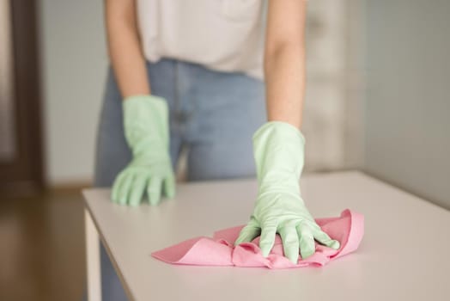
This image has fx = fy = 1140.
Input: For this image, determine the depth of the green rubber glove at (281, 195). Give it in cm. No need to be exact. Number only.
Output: 188
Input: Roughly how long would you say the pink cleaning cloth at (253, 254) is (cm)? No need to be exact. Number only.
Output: 32
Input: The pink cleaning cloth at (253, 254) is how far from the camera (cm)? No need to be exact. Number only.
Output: 171
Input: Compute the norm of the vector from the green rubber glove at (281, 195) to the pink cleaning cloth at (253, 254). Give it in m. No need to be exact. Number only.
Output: 0.20
